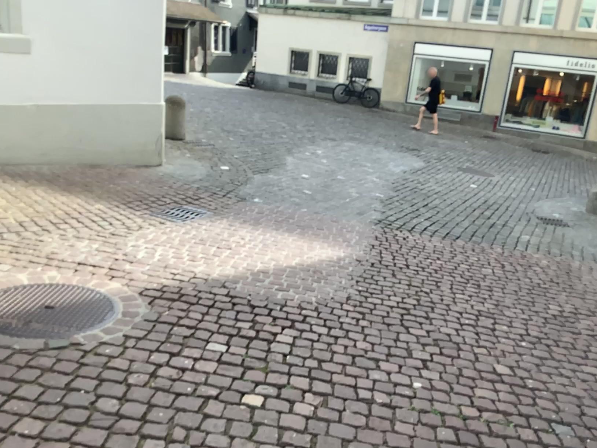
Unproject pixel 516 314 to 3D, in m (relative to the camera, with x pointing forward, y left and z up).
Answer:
(4.09, -1.54, -0.64)

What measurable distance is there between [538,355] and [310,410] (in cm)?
164

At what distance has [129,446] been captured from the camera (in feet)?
6.88

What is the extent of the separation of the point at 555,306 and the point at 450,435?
239 centimetres

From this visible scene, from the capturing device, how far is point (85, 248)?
4185 millimetres

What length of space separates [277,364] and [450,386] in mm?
866

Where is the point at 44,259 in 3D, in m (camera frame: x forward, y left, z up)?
(3.87, 1.68, -0.24)

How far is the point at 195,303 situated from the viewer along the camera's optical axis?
3.47 m

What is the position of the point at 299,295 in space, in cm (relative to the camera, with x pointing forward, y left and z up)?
(387, -1, -47)

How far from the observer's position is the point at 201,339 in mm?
3023

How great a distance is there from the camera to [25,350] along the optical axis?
8.82 feet

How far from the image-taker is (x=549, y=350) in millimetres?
3520

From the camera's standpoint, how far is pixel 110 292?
345cm

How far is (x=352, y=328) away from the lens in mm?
3455

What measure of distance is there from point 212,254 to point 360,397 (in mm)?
2058

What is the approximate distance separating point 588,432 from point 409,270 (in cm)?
226

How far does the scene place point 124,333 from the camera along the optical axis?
9.78 ft

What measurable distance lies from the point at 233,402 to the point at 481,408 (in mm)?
1152
